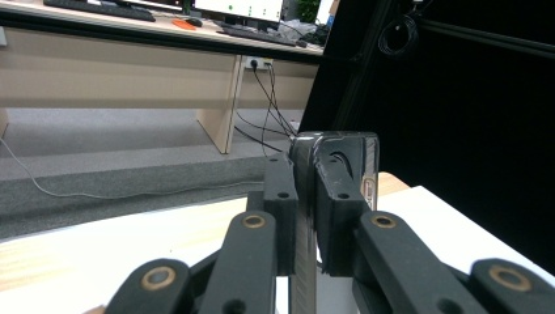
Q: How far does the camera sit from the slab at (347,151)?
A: About 117 mm from the camera.
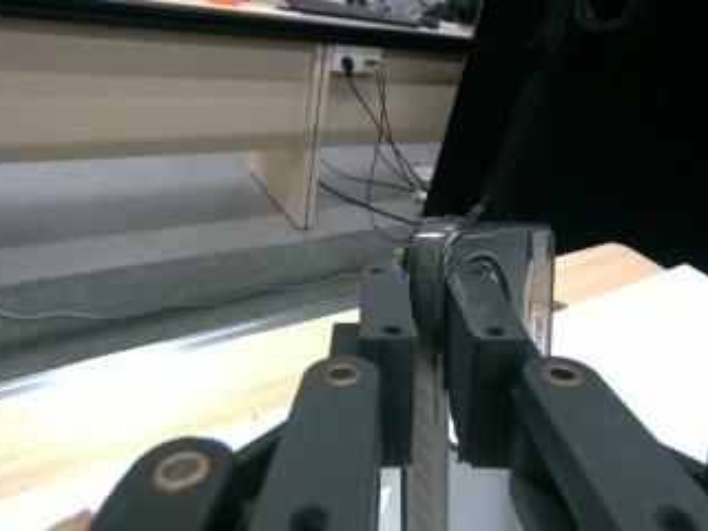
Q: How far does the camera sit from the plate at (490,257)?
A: About 108 mm from the camera.
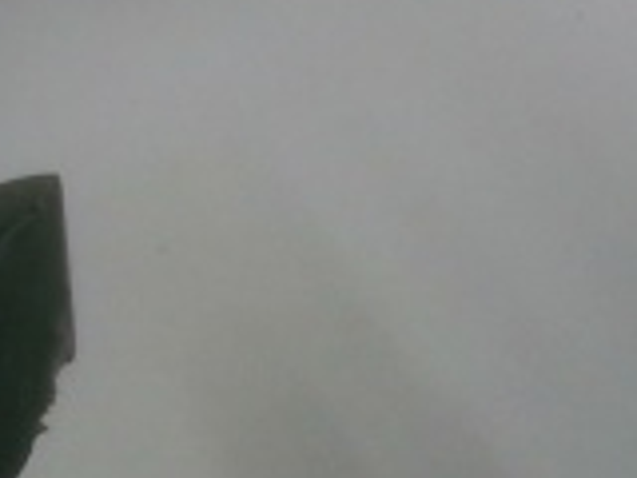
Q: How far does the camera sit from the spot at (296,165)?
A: About 219 mm from the camera.
